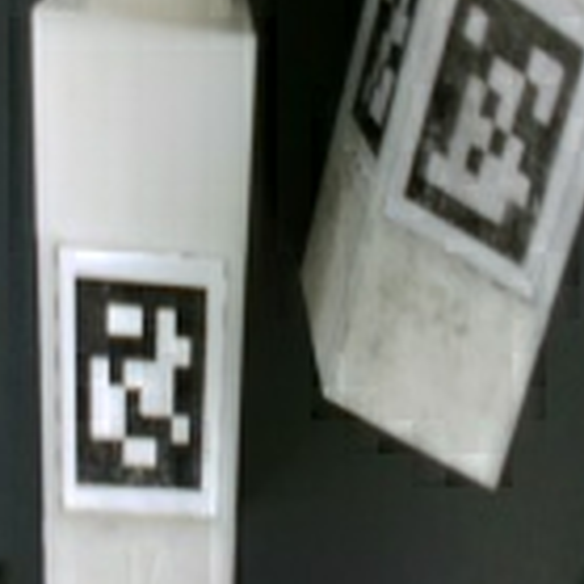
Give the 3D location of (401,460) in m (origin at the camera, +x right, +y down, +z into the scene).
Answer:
(0.023, 0.020, 0.144)

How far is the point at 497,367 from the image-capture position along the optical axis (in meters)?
0.107

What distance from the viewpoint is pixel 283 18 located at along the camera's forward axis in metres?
0.122

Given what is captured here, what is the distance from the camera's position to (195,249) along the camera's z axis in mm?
98

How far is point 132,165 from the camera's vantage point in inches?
3.72

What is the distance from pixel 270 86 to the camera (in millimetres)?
125

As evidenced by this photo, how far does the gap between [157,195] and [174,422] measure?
21mm

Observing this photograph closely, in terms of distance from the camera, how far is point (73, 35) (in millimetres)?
90

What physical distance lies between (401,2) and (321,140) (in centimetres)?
2.7

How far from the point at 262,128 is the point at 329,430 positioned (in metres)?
0.040

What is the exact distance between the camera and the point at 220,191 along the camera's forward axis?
0.096 meters

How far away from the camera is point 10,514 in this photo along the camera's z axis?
137 mm

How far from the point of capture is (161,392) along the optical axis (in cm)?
10.2

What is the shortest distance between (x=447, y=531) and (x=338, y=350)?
58mm

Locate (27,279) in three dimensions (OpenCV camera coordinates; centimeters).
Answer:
(-5.2, -0.1, 12.7)

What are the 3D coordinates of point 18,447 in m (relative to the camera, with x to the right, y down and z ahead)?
(-0.056, 0.018, 0.134)

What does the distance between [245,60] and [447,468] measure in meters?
0.077

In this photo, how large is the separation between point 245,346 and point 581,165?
0.064 metres
